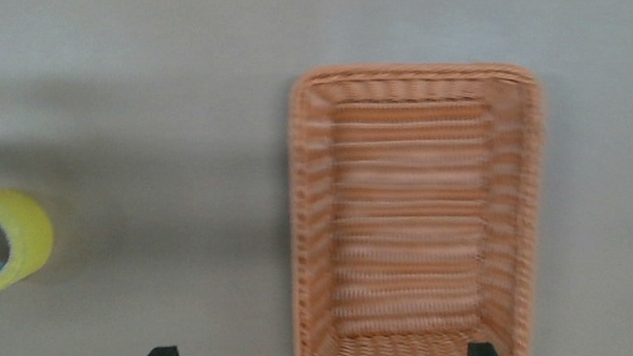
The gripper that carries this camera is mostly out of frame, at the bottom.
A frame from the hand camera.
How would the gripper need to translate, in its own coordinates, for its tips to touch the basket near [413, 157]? 7.6 cm to the right, 3.6 cm up, 37.5 cm forward.
